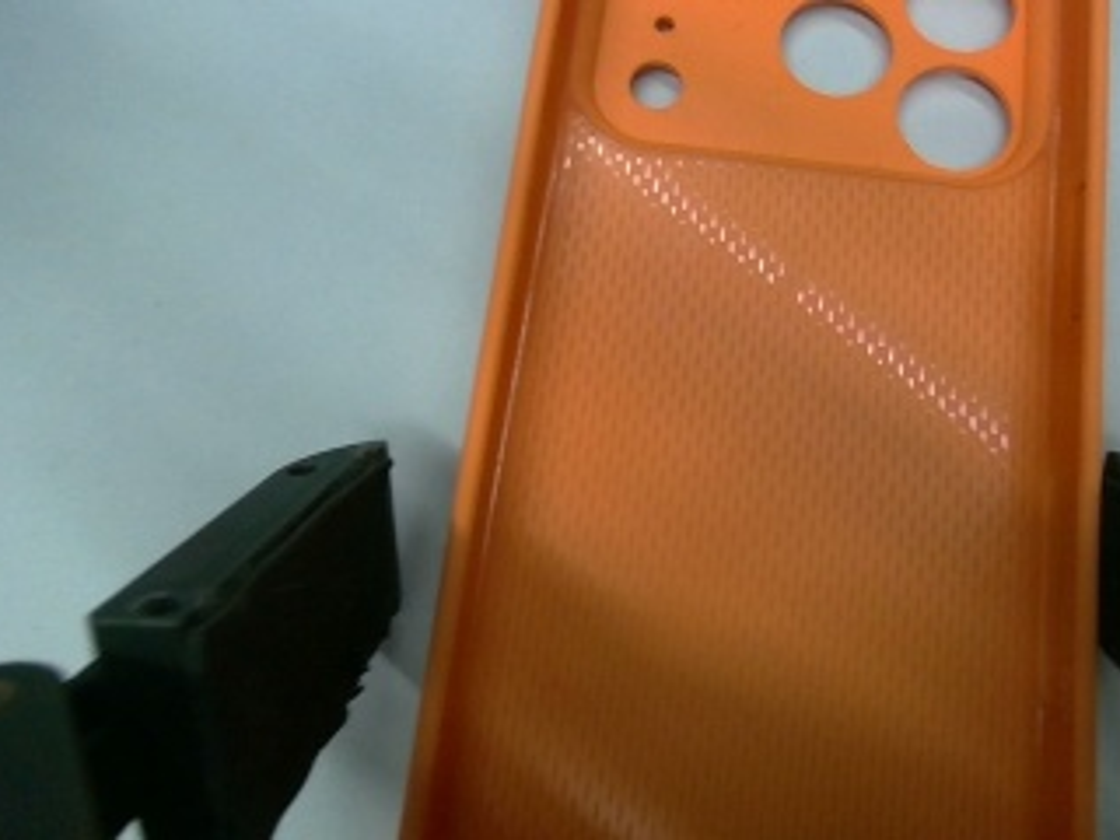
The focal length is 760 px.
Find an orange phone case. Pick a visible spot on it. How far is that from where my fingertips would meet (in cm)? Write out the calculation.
Where the fingertips would meet: pixel (721, 464), depth ≈ 11.2 cm
Orange phone case: pixel (778, 474), depth ≈ 9.6 cm
Ahead = object depth − fingertip depth = 9.6 − 11.2 = -1.6 cm
Right of the fingertips ≈ 0.6 cm
Down from the fingertips ≈ 0.0 cm
Straight-line distance = √(ahead² + right² + down²) = √((-1.6)² + 0.6² + 0.0²) = 1.7 cm
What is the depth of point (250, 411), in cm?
10.3
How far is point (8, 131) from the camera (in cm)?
11.4
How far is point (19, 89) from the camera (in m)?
0.115
